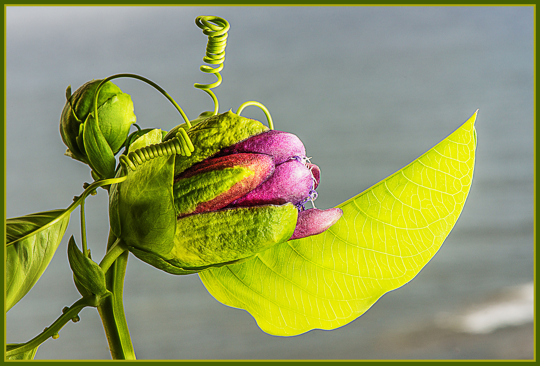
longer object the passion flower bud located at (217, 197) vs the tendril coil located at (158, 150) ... the passion flower bud
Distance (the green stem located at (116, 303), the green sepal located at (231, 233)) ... 0.050 m
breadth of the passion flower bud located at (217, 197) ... 0.039 m
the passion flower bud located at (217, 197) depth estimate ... 0.156 m
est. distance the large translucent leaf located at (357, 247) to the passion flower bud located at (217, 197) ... 0.063 m
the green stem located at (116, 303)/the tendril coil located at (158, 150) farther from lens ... the green stem
